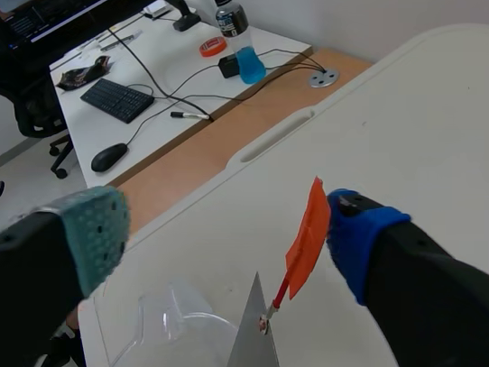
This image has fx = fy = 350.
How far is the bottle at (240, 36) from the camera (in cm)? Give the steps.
Actual span ~ 5.7 cm
Edges: (228, 41), (250, 32)
Span in the image = sqrt((250 - 228)**2 + (41 - 32)**2) = 24 px
Depth = focal length * actual span / span in the image = 350 * 5.7 / 24 = 83.1 cm
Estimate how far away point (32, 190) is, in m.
2.372
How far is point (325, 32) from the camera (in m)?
0.894
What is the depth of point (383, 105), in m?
0.383
